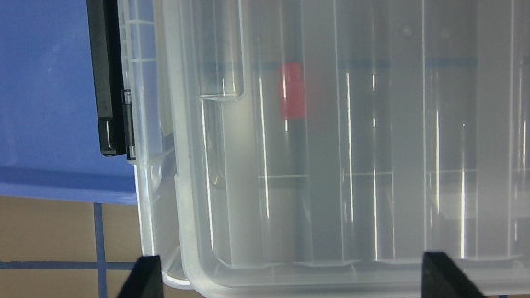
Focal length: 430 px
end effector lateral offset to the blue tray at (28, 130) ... Left: 27.8 cm.
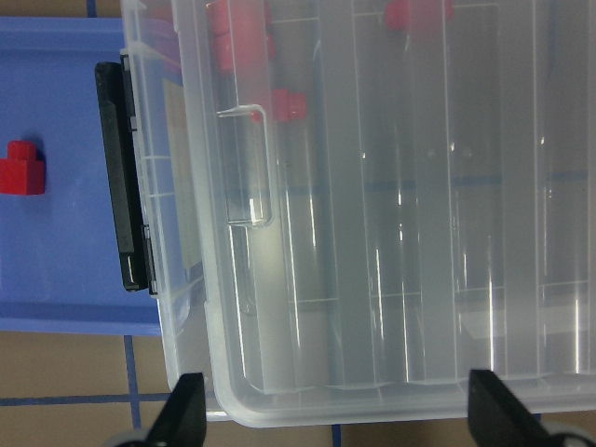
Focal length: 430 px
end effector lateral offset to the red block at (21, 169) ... Left: 30.6 cm.
